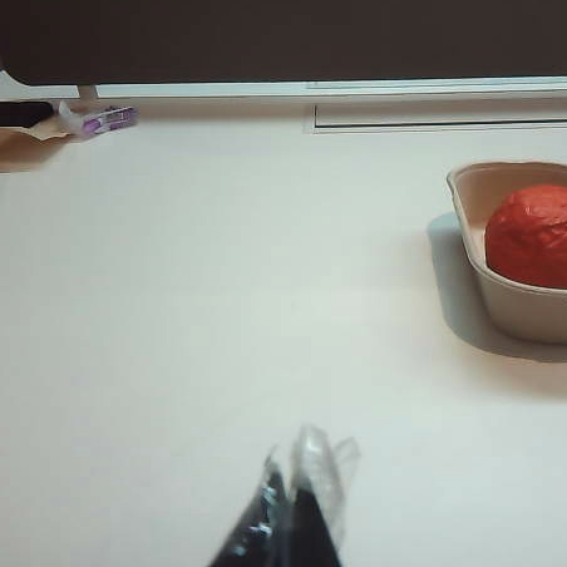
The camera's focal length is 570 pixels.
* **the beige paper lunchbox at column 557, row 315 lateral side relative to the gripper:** right
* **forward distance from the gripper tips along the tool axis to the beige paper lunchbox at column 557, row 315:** 203 mm
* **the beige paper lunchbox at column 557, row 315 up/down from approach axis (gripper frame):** down 99 mm
